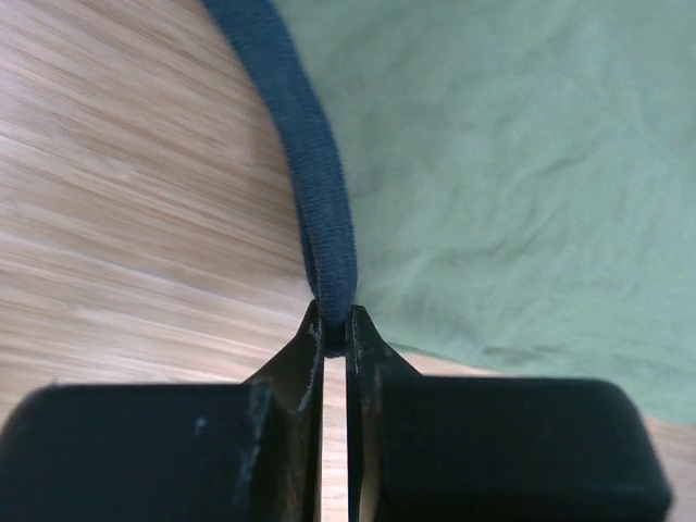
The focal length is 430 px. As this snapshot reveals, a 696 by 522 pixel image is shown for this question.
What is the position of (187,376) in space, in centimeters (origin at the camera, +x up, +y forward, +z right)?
(-4.4, 16.7, -6.3)

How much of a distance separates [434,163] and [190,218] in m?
0.09

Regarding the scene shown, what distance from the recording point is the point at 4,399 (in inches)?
5.77

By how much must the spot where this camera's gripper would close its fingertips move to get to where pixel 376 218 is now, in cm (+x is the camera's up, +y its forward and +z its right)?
(3.5, 1.3, 1.4)

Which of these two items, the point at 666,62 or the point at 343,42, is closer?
the point at 343,42

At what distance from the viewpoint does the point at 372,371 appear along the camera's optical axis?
88mm

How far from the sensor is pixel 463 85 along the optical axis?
0.492 feet

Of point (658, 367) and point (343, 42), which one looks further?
point (658, 367)

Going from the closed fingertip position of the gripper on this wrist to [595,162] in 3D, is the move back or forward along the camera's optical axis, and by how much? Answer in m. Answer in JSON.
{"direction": "forward", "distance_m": 0.036}

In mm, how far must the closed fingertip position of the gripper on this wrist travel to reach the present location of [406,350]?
62

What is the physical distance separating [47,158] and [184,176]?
0.04 metres

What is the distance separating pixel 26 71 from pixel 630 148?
223mm

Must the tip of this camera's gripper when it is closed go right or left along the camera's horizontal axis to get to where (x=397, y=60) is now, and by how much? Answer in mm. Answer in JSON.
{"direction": "right", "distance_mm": 19}

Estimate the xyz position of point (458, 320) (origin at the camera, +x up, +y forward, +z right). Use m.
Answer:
(-0.027, 0.201, 0.051)

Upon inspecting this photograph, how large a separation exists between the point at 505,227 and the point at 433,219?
0.04 m

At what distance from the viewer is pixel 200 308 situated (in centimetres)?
15.5

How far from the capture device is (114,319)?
0.481 ft

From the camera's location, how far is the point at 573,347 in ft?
0.79

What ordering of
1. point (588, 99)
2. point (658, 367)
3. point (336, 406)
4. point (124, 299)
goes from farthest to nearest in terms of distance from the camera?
1. point (658, 367)
2. point (336, 406)
3. point (588, 99)
4. point (124, 299)

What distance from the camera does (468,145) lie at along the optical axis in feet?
0.53

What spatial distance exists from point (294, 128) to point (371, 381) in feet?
0.28

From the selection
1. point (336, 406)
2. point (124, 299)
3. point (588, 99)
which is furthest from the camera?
point (336, 406)

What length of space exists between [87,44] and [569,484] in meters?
0.14

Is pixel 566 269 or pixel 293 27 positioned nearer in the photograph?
pixel 293 27

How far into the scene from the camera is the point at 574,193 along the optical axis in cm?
18.9

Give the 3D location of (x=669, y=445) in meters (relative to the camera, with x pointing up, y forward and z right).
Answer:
(-0.147, 0.341, 0.259)

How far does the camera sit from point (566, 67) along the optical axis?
0.526 ft
